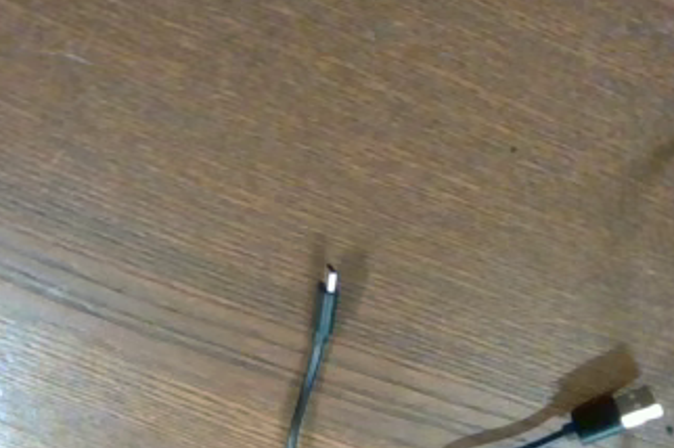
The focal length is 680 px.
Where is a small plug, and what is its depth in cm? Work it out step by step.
Position in the image: (618, 411)
Edge pixels: (575, 427), (653, 399)
Size in pixels = sqrt((653 - 575)^2 + (427 - 399)^2) = 83 px
Real size ≈ 3.0 cm
Depth = focal length * real size / size in pixels = 680 * 3.0 / 83 = 24.6 cm
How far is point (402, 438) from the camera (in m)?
0.249
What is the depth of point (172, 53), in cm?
21.9
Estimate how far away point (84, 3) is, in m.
0.216
